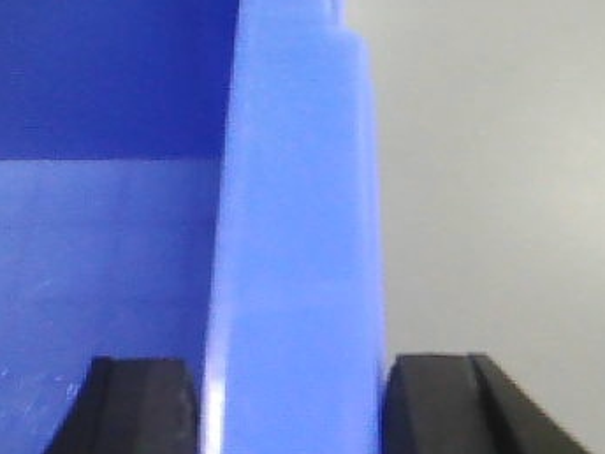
Work out whether the point at (55,284) or the point at (322,44) is the more distant one.
=> the point at (55,284)
Who's closer to the camera, the point at (284,117) or the point at (136,27)?
=> the point at (284,117)
How far away does the point at (305,447) sit from the point where this was shot (millimeters)?
=> 100mm
Kindly provide the distance between the point at (83,146) and the point at (322,44). (in millimeters)
=> 167mm
Which is the more faraway one, the point at (331,338) or the point at (83,146)?
=> the point at (83,146)
Say how far the point at (55,284) is from the point at (284,117). (in millimeters)
=> 161mm
Compute the norm of the vector from the point at (331,338) to the point at (305,447). (in millimeters)
=> 14mm
